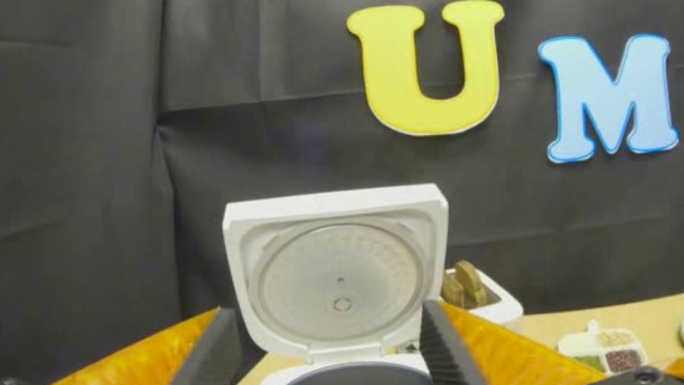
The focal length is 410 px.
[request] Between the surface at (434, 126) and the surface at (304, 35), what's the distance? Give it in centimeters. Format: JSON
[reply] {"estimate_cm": 40.0}
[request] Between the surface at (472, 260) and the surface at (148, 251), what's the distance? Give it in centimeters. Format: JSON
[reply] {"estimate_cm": 79.9}
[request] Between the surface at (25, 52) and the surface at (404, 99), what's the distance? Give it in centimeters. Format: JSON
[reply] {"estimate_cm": 83.1}
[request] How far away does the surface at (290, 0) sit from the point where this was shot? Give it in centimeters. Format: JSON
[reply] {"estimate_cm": 89.8}
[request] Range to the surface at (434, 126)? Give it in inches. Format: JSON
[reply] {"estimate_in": 34.3}
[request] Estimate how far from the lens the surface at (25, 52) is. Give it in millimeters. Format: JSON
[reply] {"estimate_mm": 570}
